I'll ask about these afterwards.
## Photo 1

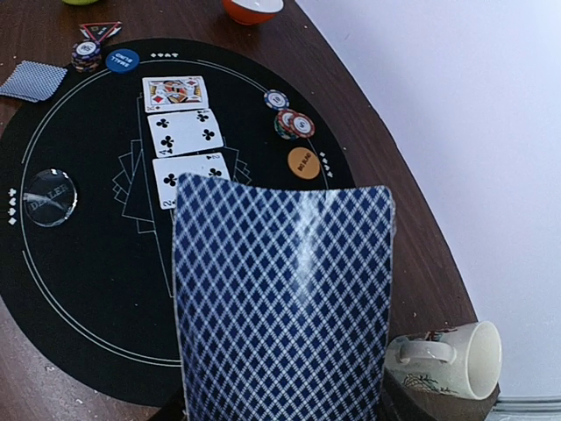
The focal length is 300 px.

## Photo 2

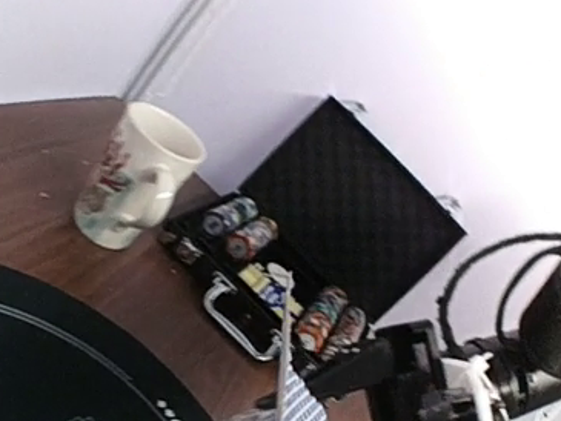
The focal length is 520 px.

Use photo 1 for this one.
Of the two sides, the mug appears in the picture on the right.
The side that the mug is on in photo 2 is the left.
